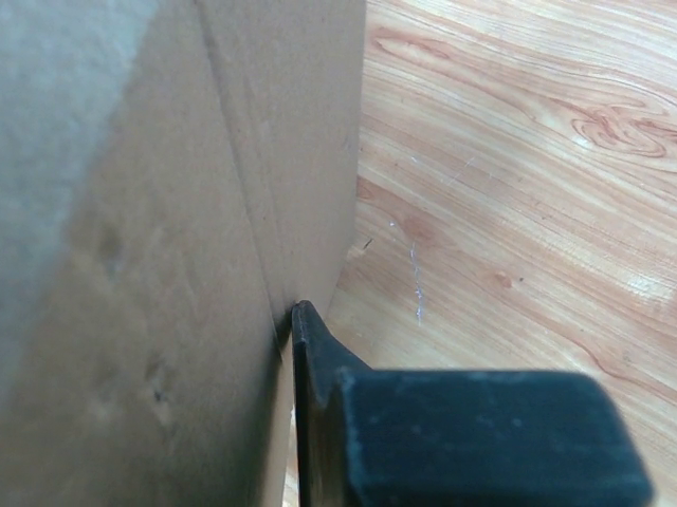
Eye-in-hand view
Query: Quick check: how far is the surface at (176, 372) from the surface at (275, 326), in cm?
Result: 5.4 centimetres
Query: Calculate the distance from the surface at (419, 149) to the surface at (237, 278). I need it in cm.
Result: 20.0 centimetres
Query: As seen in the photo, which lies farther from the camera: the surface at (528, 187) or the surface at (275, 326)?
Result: The surface at (528, 187)
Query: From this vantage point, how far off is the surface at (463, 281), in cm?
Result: 24.1 centimetres
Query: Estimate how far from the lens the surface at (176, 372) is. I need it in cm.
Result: 6.4 centimetres
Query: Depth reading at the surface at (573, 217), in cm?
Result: 24.4 centimetres
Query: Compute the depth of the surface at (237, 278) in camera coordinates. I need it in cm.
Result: 8.7 centimetres
